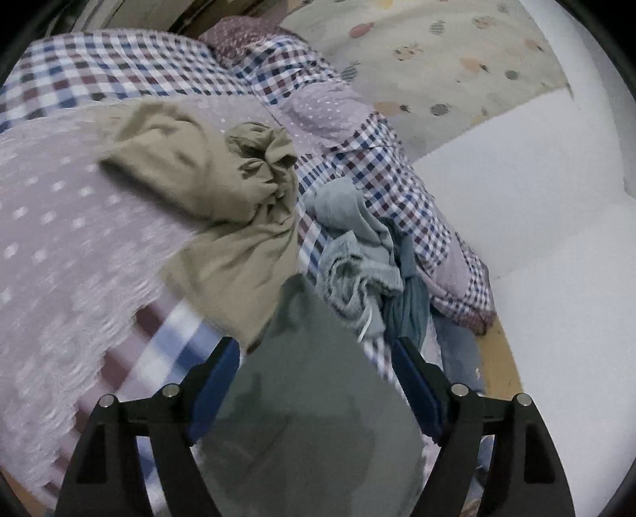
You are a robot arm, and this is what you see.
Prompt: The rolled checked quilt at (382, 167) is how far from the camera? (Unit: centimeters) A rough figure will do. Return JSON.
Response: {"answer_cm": 74}

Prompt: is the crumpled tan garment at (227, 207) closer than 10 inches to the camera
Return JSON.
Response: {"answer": true}

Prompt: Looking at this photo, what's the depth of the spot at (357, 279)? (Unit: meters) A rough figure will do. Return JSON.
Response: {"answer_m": 0.38}

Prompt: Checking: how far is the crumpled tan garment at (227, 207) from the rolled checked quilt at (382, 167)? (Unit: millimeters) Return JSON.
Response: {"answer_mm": 677}

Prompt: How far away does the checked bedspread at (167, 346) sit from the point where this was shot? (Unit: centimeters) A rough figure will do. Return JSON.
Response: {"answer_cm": 16}

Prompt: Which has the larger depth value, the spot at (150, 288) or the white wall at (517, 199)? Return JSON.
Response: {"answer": "white wall at (517, 199)"}

